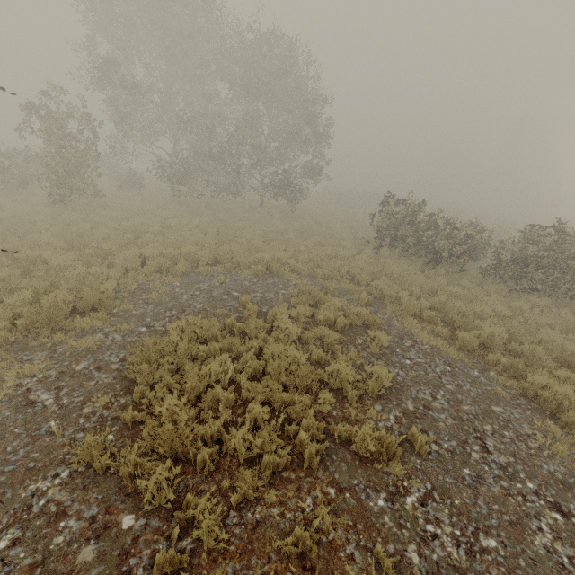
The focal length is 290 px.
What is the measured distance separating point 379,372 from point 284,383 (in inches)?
81.5

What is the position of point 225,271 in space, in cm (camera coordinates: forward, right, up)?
(1198, -256, 65)

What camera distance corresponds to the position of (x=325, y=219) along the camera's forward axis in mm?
24594

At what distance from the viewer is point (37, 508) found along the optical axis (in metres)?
3.70

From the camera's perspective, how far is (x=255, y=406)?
5172 millimetres

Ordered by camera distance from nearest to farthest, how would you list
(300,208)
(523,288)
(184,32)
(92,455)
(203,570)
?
(203,570) < (92,455) < (523,288) < (184,32) < (300,208)

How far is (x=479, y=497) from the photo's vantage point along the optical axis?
457 cm

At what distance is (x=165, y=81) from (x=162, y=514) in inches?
1038

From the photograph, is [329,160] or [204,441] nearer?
[204,441]

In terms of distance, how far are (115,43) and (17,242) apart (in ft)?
54.0

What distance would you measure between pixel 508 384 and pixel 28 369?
10932 mm

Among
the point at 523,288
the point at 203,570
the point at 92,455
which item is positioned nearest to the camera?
the point at 203,570

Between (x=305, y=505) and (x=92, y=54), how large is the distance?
27302 mm

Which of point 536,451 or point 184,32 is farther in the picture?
point 184,32

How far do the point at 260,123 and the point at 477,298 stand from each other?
19333 millimetres

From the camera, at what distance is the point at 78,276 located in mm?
8961

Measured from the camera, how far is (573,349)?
27.6 ft

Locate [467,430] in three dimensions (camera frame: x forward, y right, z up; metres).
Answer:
(5.79, 3.63, -2.89)

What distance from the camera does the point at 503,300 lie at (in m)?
12.2

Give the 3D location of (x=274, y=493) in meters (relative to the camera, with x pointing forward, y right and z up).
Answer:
(4.23, -0.19, -3.04)

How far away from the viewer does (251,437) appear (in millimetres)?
4484

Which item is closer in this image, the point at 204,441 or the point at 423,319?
the point at 204,441

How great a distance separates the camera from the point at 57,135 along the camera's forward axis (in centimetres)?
1522
